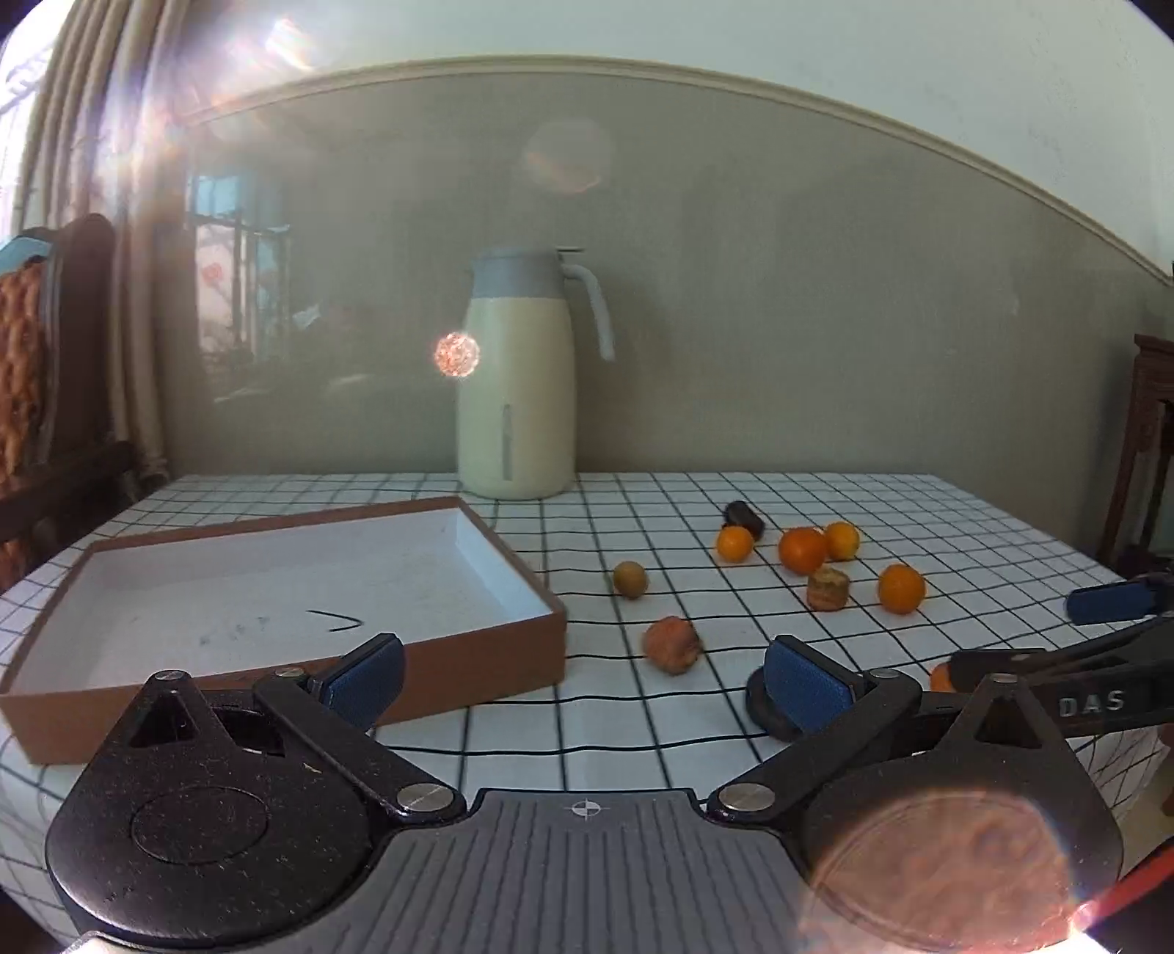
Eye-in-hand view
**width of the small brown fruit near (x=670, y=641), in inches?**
The span of the small brown fruit near (x=670, y=641) from edge to edge is 1.2 inches.

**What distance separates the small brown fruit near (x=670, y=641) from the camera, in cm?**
From where the picture was taken, the small brown fruit near (x=670, y=641) is about 30.1 centimeters away.

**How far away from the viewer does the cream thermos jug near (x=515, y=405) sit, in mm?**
The cream thermos jug near (x=515, y=405) has a depth from the camera of 551 millimeters.

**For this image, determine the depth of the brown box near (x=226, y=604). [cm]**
Measured from the camera, the brown box near (x=226, y=604) is 33.5 centimeters away.

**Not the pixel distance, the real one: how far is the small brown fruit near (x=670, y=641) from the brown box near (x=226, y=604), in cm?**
A straight line from the small brown fruit near (x=670, y=641) to the brown box near (x=226, y=604) would be 31.2 centimeters long.

